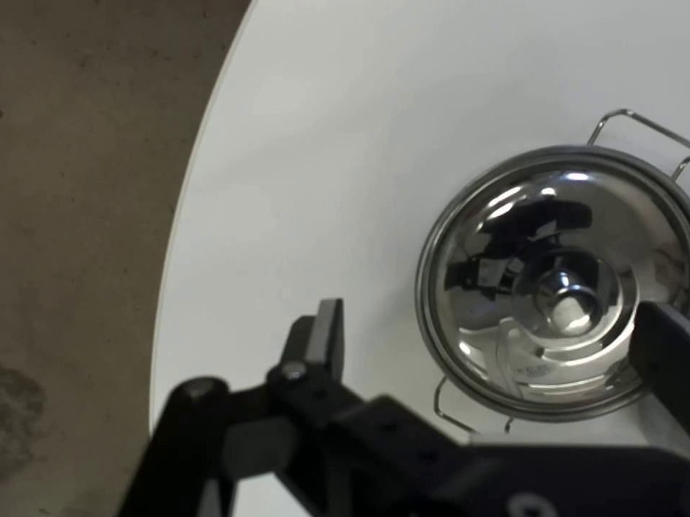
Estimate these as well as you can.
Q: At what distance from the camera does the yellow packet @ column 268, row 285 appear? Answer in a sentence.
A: I can't tell, because I don't see any yellow packet.
Q: So how far away from us is the lid @ column 550, row 263 in this picture? Answer in a sentence.
A: The z-distance from the camera to the lid @ column 550, row 263 is 175 millimeters.
Q: I want to know how far the knob is from the camera. Answer in a sentence.
A: In camera coordinates, the knob has a depth of 172 millimeters.
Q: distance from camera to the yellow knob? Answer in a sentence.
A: I can't see the yellow knob here.
